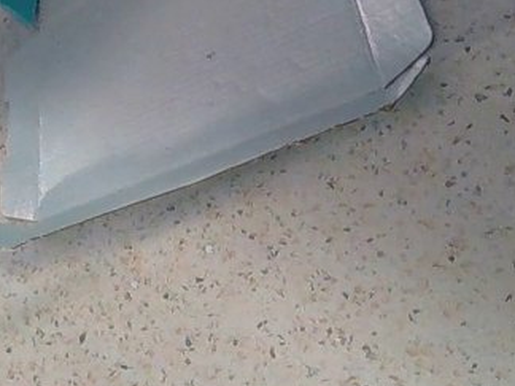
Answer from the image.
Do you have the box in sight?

Yep

